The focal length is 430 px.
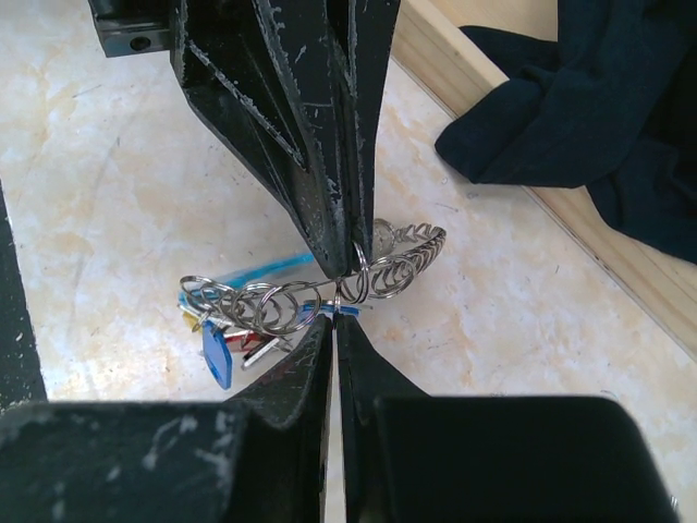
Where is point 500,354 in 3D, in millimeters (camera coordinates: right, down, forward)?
(111, 66, 311)

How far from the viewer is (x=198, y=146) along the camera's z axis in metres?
0.293

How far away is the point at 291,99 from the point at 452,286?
0.238 meters

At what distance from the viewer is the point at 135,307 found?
0.259 meters

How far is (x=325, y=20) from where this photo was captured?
0.095m

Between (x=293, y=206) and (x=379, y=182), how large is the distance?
19.1cm

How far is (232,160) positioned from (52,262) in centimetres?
12.7

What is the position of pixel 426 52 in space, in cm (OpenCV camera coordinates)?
(5.9, -16.2, 32.3)

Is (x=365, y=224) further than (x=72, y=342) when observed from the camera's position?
No

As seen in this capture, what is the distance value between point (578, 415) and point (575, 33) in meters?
0.345

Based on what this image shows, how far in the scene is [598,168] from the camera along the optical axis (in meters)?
0.285

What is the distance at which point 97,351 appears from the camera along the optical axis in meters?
0.248

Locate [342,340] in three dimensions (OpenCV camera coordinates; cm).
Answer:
(-0.2, 2.1, 11.9)

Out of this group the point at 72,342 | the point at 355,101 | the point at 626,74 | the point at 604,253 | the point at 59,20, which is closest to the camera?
the point at 355,101

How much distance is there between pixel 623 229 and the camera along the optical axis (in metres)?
0.297

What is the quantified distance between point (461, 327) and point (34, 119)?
31.8 centimetres

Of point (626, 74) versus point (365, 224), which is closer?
point (365, 224)

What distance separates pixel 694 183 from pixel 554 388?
0.566ft

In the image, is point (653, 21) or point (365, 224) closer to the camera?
point (365, 224)

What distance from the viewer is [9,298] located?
0.250 m

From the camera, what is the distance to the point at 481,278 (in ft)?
1.059

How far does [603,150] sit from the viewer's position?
279 millimetres

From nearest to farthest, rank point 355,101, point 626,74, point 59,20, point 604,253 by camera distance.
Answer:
1. point 355,101
2. point 626,74
3. point 59,20
4. point 604,253
